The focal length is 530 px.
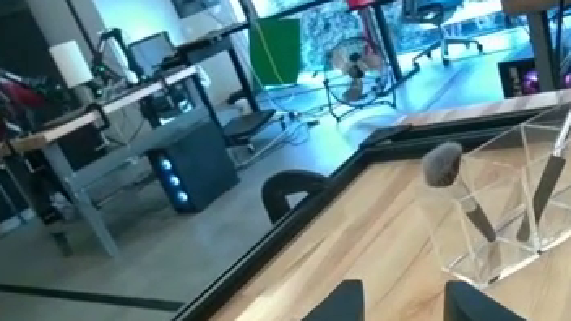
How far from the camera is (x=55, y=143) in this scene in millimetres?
3376

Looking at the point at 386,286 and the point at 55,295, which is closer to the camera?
the point at 386,286

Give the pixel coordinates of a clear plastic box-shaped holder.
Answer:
[552, 196]

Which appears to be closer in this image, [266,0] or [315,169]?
[315,169]

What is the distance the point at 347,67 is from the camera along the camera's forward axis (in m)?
4.595

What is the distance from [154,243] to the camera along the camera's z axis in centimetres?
342.1

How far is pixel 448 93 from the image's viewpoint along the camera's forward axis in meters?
3.756

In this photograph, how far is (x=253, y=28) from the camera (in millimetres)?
5245

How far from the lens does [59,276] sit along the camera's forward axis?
352.1cm

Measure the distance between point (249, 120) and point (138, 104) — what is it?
39.54 inches

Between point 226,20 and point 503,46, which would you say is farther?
point 226,20

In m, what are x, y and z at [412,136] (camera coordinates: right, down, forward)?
(0.185, -0.034, 0.755)

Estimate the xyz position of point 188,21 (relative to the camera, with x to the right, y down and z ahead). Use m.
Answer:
(-0.767, -1.120, 4.584)

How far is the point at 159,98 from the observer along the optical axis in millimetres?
4056

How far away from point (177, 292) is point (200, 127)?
56.58 inches

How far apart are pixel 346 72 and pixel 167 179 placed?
72.40 inches

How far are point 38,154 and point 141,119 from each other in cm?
71.8

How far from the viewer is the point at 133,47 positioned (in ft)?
13.394
